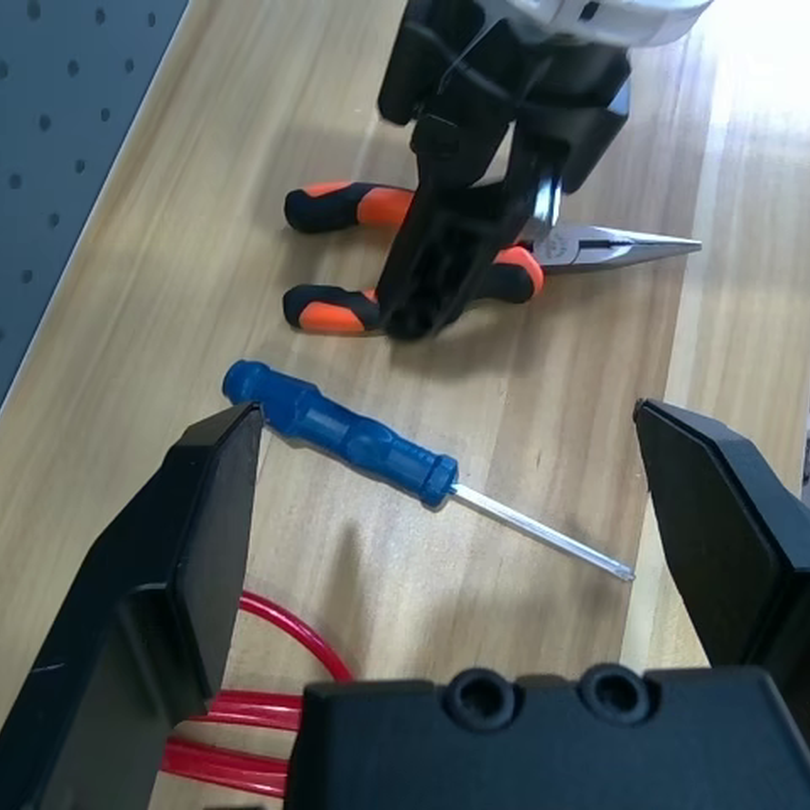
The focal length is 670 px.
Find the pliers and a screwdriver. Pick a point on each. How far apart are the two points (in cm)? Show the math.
Pliers: pixel (324, 206), depth: about 26.6 cm
Screwdriver: pixel (299, 412), depth: about 23.6 cm
Gap in the image plane: about 8.2 cm
Depth gap = 26.6 - 23.6 = 3.0 cm
Distance = sqrt(gap in the image plane^2 + depth gap^2) = sqrt(8.2^2 + 3.0^2) = 8.7 cm
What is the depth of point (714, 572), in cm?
9.9
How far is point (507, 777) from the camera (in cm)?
5.5
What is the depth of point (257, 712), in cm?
21.8
